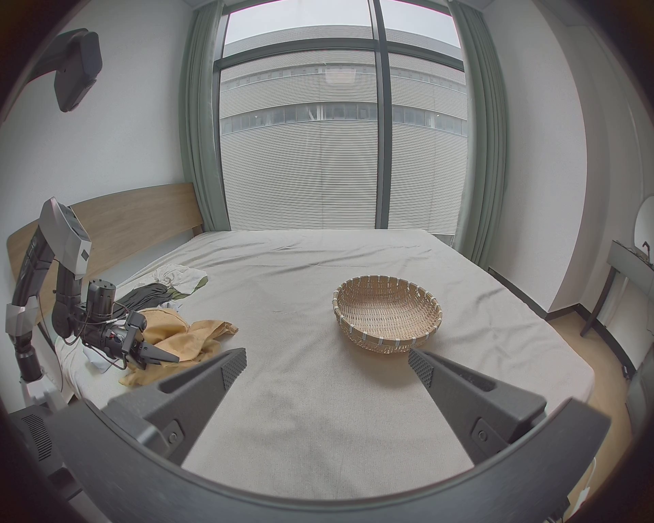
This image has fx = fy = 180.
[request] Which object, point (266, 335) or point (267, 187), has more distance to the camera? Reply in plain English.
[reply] The farther one is point (267, 187).
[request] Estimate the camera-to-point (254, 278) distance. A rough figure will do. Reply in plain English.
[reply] Depth: 69 cm.
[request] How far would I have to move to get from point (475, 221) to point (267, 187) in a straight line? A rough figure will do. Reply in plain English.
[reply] approx 180 cm
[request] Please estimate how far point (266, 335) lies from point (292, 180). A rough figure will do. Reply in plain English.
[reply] 130 cm or so.
